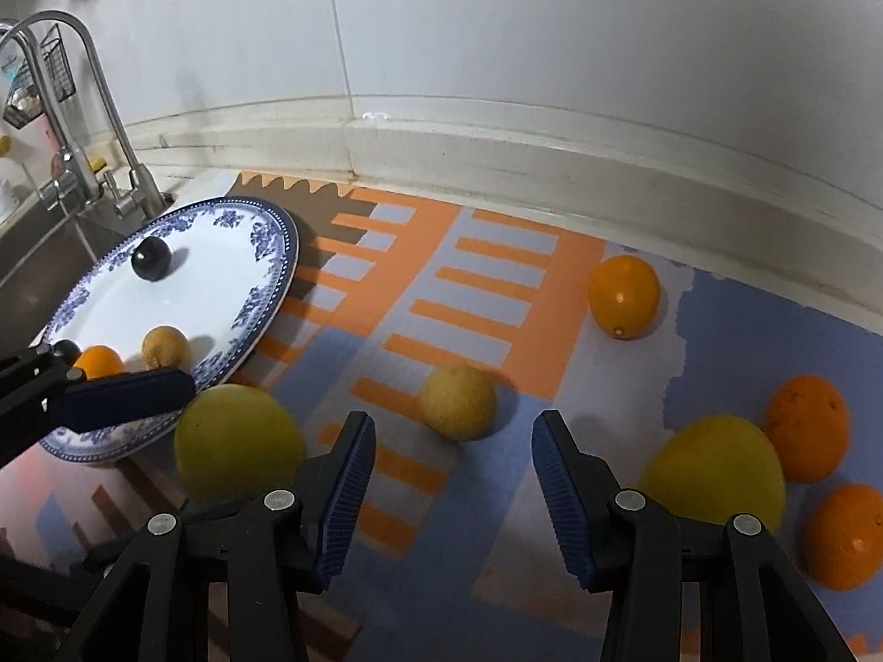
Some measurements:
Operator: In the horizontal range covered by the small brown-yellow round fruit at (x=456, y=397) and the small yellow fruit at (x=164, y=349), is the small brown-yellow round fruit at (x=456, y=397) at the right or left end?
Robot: right
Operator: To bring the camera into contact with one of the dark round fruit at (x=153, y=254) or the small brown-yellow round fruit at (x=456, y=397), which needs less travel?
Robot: the small brown-yellow round fruit
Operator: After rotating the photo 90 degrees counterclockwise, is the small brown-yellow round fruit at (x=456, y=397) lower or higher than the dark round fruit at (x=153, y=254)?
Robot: higher
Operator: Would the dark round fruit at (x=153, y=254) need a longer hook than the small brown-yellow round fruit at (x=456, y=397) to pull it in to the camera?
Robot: yes
